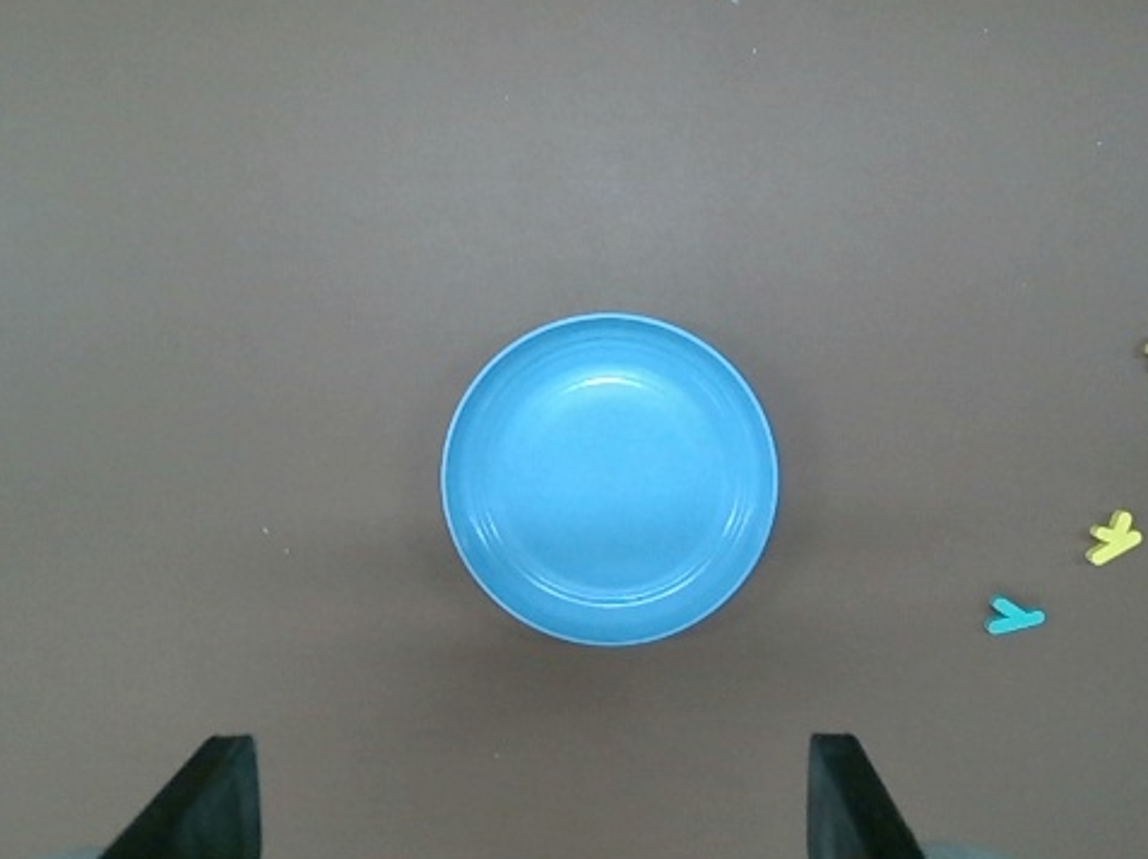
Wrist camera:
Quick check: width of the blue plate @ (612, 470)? 195 mm
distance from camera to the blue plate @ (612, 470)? 565 mm
